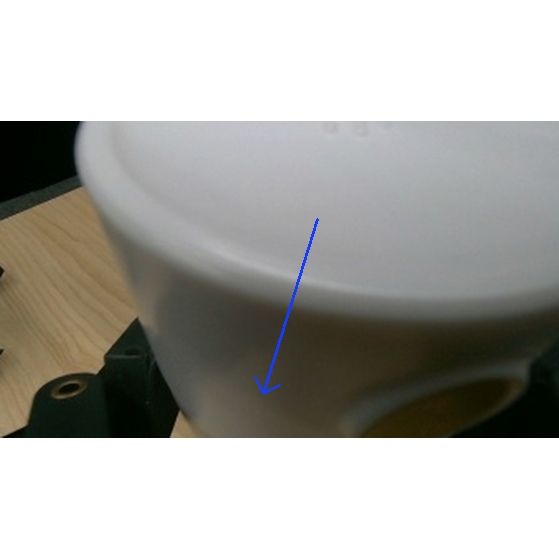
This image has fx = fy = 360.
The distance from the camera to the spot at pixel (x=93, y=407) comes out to 6 cm.
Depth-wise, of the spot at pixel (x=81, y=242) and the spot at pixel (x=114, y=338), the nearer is the spot at pixel (x=114, y=338).
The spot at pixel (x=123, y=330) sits 25 cm from the camera.
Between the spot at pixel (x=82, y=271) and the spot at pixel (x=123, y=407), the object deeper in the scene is the spot at pixel (x=82, y=271).
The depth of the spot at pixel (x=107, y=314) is 26 cm.
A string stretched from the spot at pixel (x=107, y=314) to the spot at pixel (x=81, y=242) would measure 10 cm.
